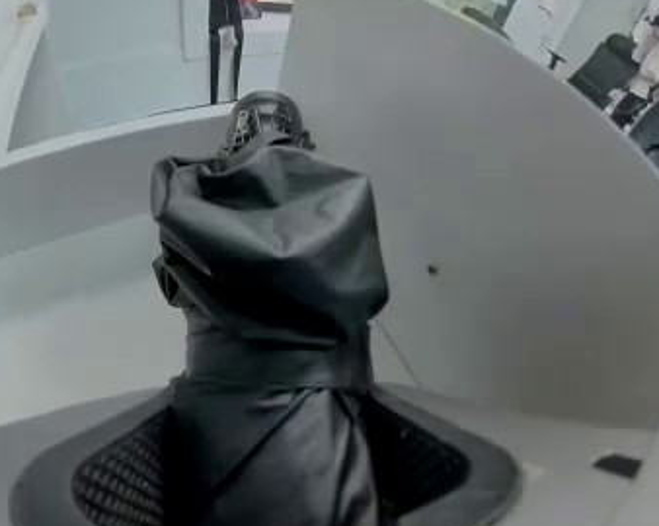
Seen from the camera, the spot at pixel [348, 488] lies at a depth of 81 millimetres.
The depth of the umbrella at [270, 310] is 87 millimetres.
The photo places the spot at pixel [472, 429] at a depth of 77 millimetres.
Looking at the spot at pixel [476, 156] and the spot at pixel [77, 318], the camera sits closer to the spot at pixel [476, 156].
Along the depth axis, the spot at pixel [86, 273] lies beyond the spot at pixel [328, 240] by 73 millimetres.
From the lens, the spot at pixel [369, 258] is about 100 millimetres away.
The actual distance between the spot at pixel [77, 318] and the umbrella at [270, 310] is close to 157 millimetres.
